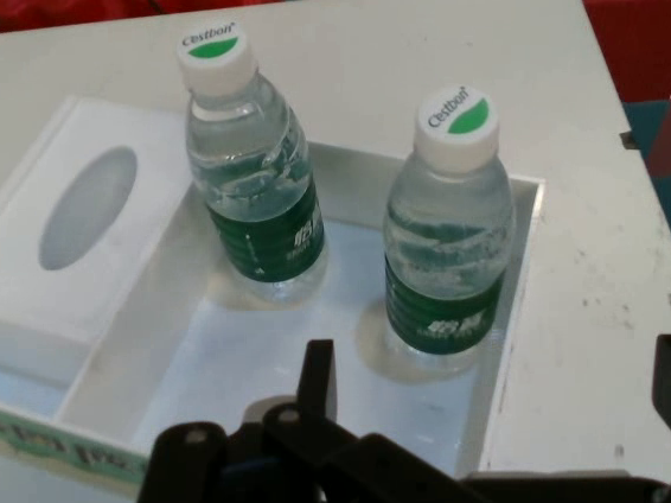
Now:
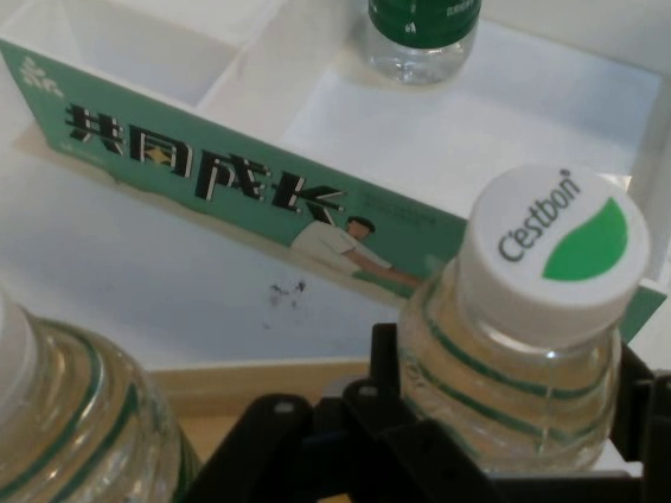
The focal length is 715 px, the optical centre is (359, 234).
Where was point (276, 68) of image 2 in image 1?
[139, 336]
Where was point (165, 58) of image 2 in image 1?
[36, 348]
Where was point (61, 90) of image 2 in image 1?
out of view
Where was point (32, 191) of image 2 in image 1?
out of view
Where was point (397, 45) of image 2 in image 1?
[255, 281]
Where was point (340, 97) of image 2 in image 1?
[216, 325]
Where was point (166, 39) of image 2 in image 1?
[31, 337]
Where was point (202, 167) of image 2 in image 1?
[77, 451]
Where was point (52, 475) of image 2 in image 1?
out of view
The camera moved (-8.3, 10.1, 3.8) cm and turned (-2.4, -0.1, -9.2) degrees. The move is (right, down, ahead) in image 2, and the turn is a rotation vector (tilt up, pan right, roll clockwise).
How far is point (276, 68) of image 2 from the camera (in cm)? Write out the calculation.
In image 1: (139, 336)
Lens distortion: small
Corrected for the turn = (139, 336) rotated by (2.4, 0.1, 9.2) degrees = (130, 270)
Disparity in y = 270 − 68 = 202 px
Pixels from centre = 270 − 234 = 36 px
Depth = (focal length × move down − pixels from centre × move ahead) / disparity = (715 × 10.1 − 36 × 3.8) / 202 = (7221.5 − 136.8) / 202 = 7084.7 / 202 = 35.1 cm
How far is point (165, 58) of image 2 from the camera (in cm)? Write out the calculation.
In image 1: (36, 348)
Lens distortion: small
Corrected for the turn = (36, 348) rotated by (2.4, 0.1, 9.2) degrees = (27, 265)
Disparity in y = 265 − 58 = 207 px
Pixels from centre = 265 − 234 = 31 px
Depth = (focal length × move down − pixels from centre × move ahead) / disparity = (715 × 10.1 − 31 × 3.8) / 207 = (7221.5 − 117.8) / 207 = 7103.7 / 207 = 34.3 cm
